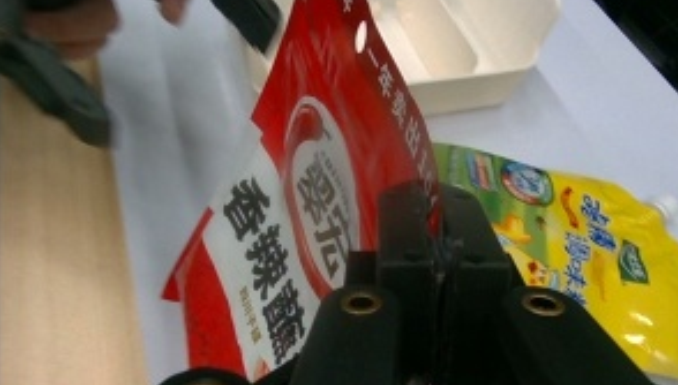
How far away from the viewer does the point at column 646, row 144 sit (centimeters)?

41.6

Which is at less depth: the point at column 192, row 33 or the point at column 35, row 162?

point at column 35, row 162

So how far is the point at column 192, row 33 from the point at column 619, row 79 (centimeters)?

39.0

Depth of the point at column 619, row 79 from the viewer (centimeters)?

46.3

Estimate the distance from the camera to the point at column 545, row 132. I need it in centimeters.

40.8

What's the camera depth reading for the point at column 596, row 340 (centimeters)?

6.1

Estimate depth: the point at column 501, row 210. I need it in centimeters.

32.7

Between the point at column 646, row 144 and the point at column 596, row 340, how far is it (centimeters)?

43.0

